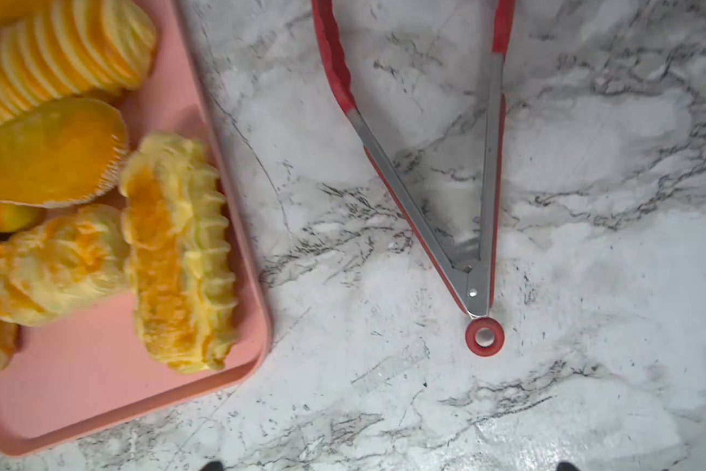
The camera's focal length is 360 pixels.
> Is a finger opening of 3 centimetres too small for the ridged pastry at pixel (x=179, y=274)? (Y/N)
Y
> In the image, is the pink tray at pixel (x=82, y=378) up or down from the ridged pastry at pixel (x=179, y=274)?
down
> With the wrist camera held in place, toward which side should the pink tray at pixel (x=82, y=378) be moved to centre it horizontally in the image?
right
